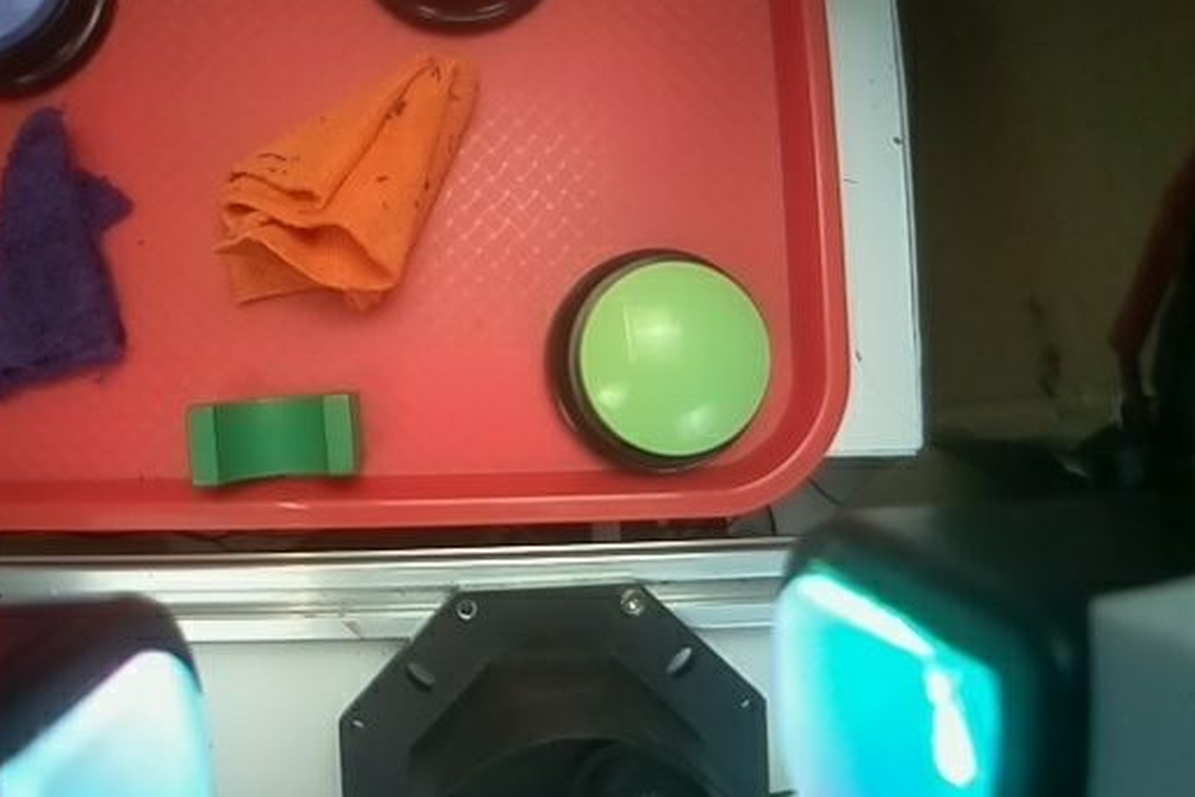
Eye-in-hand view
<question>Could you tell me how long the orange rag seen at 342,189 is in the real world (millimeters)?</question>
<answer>The maximum extent of the orange rag seen at 342,189 is roughly 103 mm.</answer>
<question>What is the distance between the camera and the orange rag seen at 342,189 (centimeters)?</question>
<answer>The z-distance from the camera to the orange rag seen at 342,189 is 26.2 cm.</answer>
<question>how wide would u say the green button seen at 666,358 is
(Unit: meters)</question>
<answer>The breadth of the green button seen at 666,358 is about 0.072 m.</answer>
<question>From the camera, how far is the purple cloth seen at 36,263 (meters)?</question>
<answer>The depth of the purple cloth seen at 36,263 is 0.294 m.</answer>
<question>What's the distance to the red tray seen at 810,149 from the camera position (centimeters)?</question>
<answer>The estimated depth of the red tray seen at 810,149 from the camera is 30.6 cm.</answer>
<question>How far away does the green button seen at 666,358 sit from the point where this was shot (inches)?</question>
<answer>The green button seen at 666,358 lies at roughly 10.7 in from the camera.</answer>
